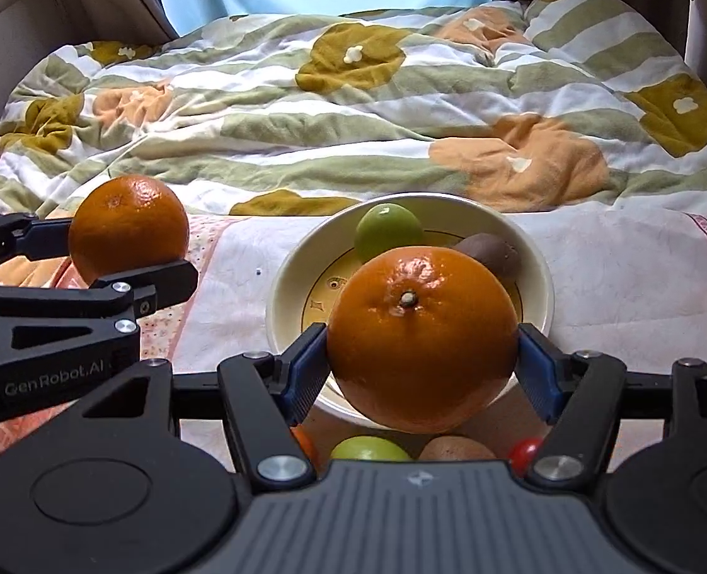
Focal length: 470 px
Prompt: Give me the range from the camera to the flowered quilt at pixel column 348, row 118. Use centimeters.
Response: Depth: 82.4cm.

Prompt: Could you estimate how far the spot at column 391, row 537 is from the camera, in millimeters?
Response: It's 50mm away.

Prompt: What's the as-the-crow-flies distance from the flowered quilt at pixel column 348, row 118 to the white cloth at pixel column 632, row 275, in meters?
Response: 0.629m

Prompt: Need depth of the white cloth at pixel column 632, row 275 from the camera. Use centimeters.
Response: It's roughly 32.5cm from the lens.

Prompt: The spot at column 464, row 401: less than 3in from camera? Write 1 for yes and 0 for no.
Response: 0

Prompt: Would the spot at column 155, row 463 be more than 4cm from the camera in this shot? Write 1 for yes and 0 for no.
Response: 1

